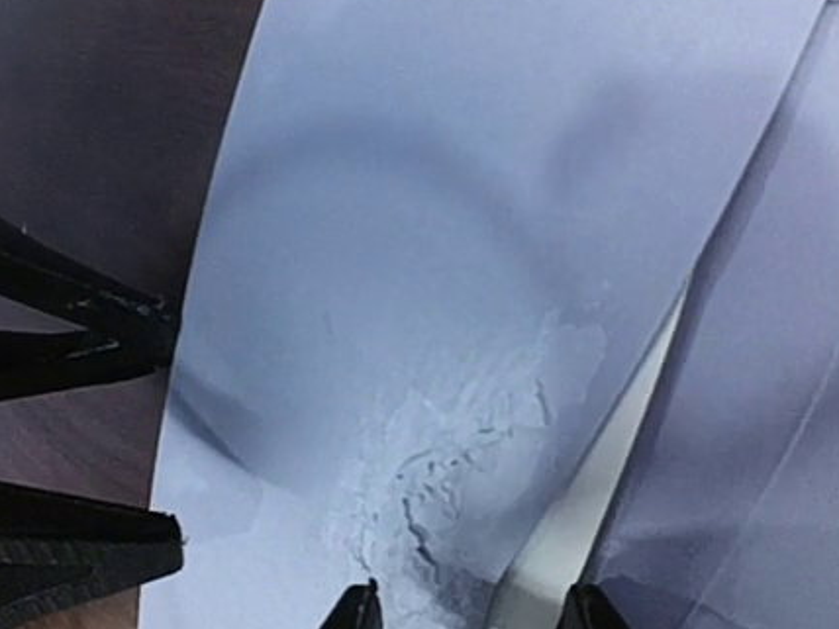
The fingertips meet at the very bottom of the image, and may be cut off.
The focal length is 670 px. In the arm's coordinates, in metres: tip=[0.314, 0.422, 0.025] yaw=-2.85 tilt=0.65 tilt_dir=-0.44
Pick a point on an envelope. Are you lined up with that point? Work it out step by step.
Envelope: at (549, 67)
Where the gripper would land, going straight down: (492, 601)
Error right in the image ≈ 0.011 m
Error up in the image ≈ 0.082 m
Image right, in the arm's axes = (cos(yaw), sin(yaw)) = (cos(-2.85), sin(-2.85)) = (-0.958, -0.287)
Image up, in the arm's axes = (-sin(yaw), cos(yaw)) = (0.287, -0.958)
Move = error right × image right + error up × image up = 0.011 × (-0.958, -0.287) + 0.082 × (0.287, -0.958) = (0.013, -0.082) m
New position = tip + move = (0.314, 0.422) + (0.013, -0.082) = (0.327, 0.340) m
Length of the move = √(0.013² + (-0.082)²) = 0.083 m
Lined up (within 0.02 m)? 0.083 ≥ 0.02, so no
